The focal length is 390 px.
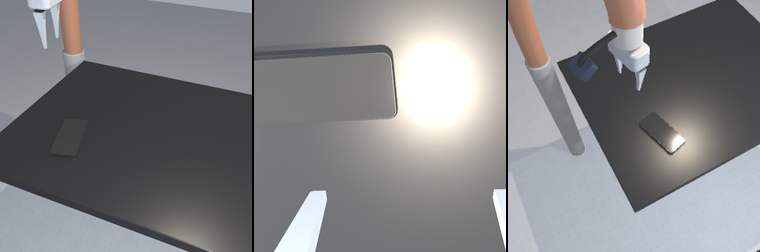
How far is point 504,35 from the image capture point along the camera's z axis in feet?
1.122

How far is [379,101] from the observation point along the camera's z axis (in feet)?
1.236

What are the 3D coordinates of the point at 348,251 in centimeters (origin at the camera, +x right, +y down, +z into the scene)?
(-4.0, 15.7, 49.7)

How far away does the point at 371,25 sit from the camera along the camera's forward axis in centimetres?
34.8

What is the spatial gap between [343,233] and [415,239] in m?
0.087

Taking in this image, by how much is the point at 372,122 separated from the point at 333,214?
0.446 feet

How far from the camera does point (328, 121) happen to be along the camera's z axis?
0.393 metres

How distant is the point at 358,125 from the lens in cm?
40.2

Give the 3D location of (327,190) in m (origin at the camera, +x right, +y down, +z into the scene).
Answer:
(-0.059, 0.072, 0.449)

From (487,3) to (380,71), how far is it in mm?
110

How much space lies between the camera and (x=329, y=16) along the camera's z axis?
1.142 feet

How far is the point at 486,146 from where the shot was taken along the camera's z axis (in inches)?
15.80

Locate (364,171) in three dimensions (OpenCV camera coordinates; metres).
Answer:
(-0.017, 0.050, 0.431)

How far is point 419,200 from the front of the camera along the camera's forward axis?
0.446 m

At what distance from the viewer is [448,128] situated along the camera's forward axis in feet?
1.295
